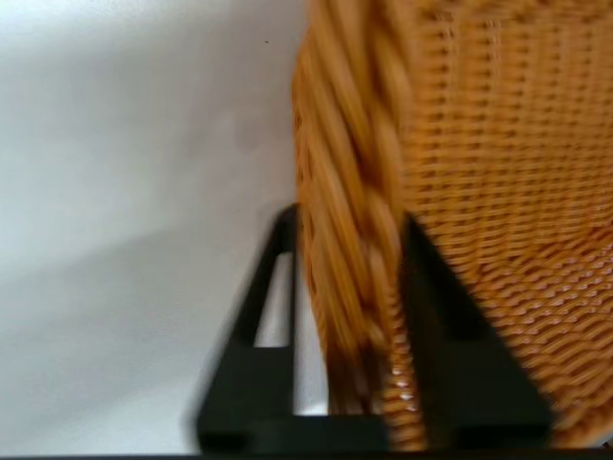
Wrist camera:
The spot at pixel (291, 19) — depth? No need to be exact. Reply in plain English.
I'd say 125 millimetres.

At what distance from the camera does the spot at pixel (285, 117) appear? No need to be exact. Reply in plain English.
Close to 137 millimetres.

What's the spatial distance between the spot at pixel (291, 19) and the spot at pixel (97, 75)? No need to be exact. Reply in plain English.
About 58 millimetres, straight-line.

